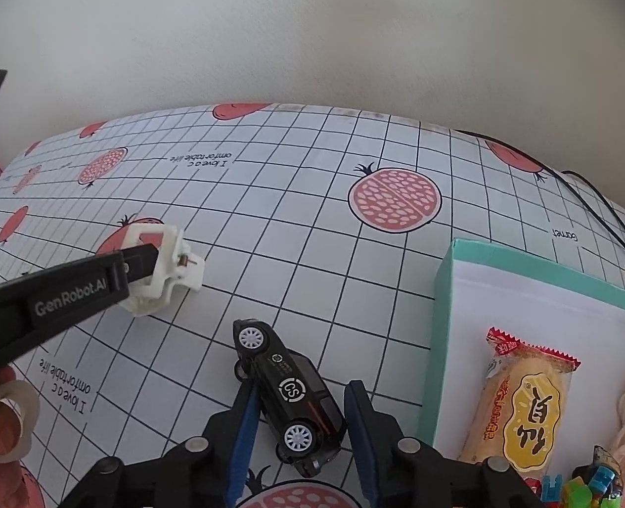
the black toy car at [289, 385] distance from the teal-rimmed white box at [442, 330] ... 2.9 inches
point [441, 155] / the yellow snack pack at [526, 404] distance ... 8.1 inches
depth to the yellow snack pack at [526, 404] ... 3.6 inches
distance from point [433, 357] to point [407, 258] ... 2.5 inches
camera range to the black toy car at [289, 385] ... 4.0 inches
